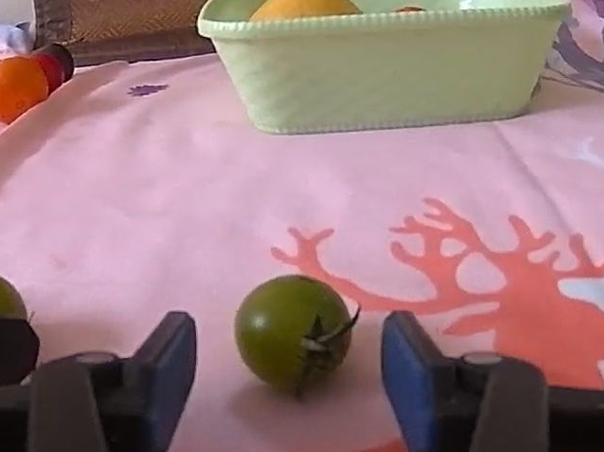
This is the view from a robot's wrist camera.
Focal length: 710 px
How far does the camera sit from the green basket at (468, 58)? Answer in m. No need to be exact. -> I'd estimate 0.29 meters.
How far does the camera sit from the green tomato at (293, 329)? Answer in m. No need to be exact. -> I'd estimate 0.16 meters.
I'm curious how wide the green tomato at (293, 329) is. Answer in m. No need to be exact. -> Maybe 0.03 meters.
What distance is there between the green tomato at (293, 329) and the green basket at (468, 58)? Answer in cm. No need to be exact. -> It's about 18 centimeters.
